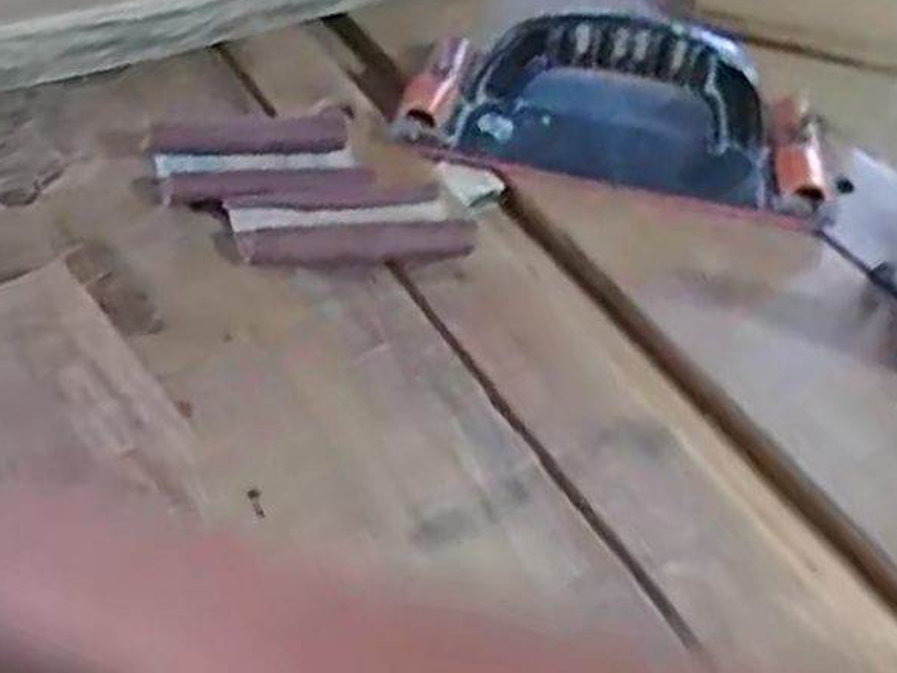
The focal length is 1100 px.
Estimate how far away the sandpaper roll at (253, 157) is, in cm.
55.0
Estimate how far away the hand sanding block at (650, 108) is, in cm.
57.3
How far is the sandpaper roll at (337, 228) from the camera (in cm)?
51.5
